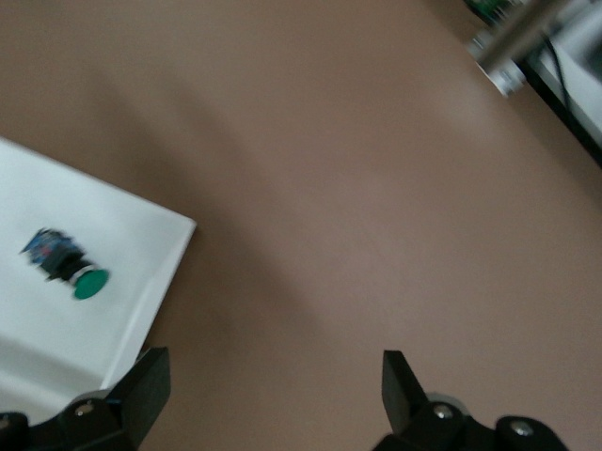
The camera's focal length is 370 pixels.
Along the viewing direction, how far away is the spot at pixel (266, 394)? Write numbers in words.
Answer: Forty-six centimetres
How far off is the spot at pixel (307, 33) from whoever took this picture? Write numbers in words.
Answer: Forty-nine centimetres
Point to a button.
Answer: (66, 269)
